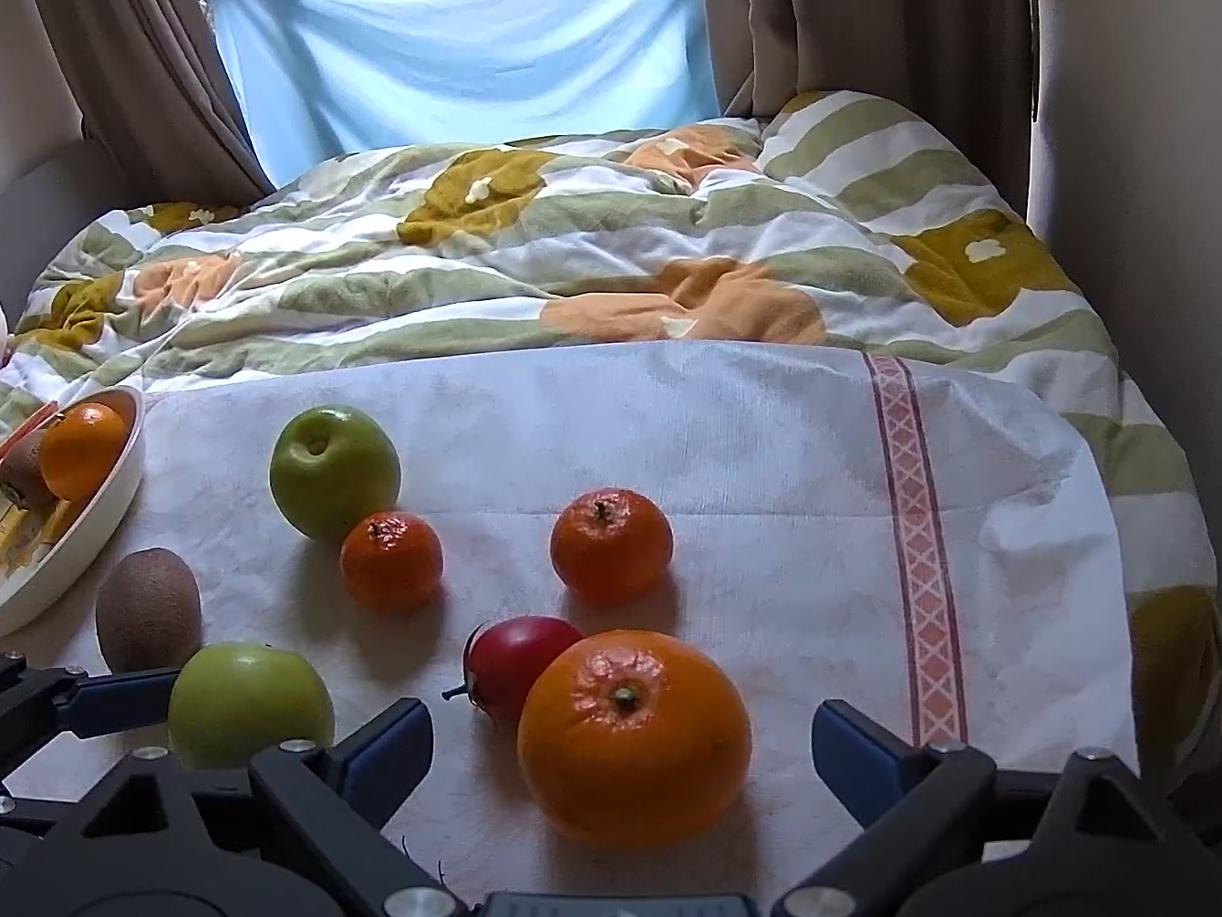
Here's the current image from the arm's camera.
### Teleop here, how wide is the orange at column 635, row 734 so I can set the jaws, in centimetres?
roughly 6 centimetres

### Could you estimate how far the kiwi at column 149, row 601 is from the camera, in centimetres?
roughly 22 centimetres

